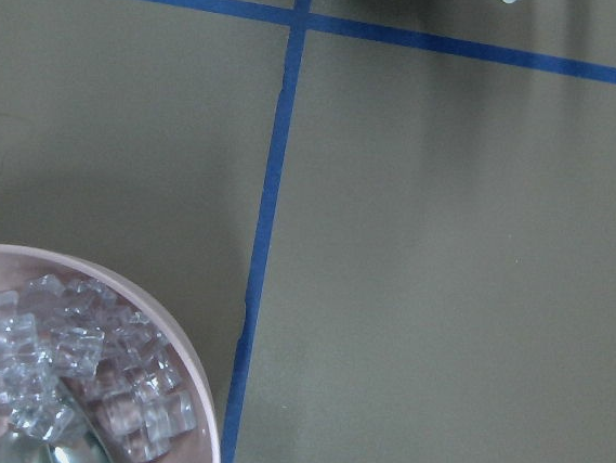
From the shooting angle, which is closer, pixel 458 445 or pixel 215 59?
pixel 215 59

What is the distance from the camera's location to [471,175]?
1.058 ft

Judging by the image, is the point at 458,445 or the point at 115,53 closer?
the point at 115,53

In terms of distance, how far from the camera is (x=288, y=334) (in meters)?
0.33

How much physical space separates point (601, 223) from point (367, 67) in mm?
182

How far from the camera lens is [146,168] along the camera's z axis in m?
0.31

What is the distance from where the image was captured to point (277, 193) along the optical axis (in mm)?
318

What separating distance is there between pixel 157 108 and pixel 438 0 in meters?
0.19

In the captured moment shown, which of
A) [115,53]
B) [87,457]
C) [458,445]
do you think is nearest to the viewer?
[87,457]

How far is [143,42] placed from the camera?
1.012ft

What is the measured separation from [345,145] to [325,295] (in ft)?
0.32

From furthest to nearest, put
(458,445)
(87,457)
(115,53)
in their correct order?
(458,445)
(115,53)
(87,457)

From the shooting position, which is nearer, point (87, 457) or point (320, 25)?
point (87, 457)

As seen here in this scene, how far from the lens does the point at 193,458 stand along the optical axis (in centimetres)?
29.2

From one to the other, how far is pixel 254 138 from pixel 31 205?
0.15 meters

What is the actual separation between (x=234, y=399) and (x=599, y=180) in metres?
0.28

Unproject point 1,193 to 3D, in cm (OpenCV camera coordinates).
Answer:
(-19.3, -2.4, 31.1)

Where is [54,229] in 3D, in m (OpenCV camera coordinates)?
(-0.160, -0.001, 0.314)

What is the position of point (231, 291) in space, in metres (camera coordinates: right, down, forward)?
(-0.049, 0.038, 0.321)

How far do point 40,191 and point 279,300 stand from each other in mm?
166

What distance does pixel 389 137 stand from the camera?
31.9 cm

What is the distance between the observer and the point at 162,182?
315 millimetres

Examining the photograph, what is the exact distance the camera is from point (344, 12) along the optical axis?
12.28 inches
